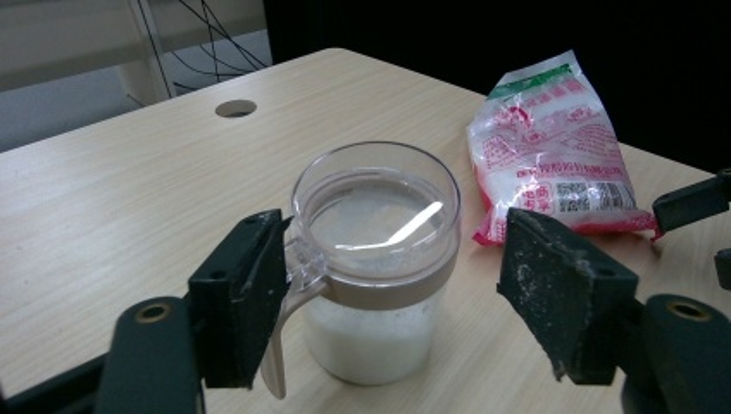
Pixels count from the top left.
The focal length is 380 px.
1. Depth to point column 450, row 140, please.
40.7 centimeters
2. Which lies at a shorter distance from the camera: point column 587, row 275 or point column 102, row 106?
point column 587, row 275
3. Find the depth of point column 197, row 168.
35.9 centimeters
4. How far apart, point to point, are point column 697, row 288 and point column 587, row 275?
27.8 centimeters
